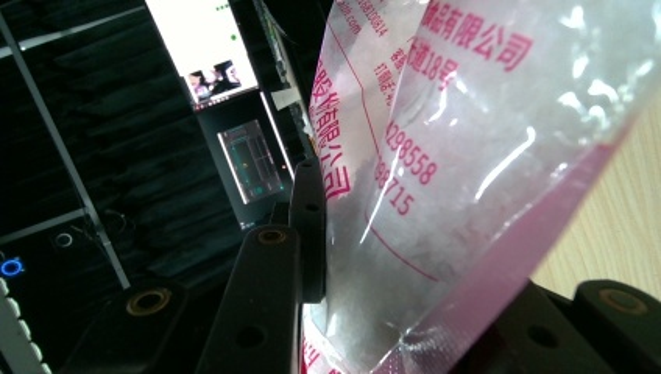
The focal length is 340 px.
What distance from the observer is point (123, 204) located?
2.444 metres

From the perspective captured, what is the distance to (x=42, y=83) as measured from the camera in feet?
7.585

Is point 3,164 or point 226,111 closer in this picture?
point 226,111

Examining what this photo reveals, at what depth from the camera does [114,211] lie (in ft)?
8.027

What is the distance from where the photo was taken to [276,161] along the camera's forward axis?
1.858 m

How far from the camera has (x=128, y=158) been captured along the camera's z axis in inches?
94.48

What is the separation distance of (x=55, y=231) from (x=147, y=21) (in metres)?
1.632

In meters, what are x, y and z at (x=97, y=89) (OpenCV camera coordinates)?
(-1.619, -0.680, 2.330)

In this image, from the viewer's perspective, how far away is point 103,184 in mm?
2420

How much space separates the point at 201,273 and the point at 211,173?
0.765m

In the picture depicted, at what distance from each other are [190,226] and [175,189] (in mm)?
294

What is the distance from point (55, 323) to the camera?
2.523m

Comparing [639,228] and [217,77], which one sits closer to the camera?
[639,228]

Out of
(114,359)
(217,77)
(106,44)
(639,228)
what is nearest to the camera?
(114,359)

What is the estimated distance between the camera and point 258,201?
6.293 ft

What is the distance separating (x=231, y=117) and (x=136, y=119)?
0.985 m

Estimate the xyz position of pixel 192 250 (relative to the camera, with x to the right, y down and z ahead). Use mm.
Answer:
(-1027, 466, 2511)

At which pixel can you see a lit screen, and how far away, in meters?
(205, 47), 1.752 meters

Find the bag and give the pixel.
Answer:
[468, 156]
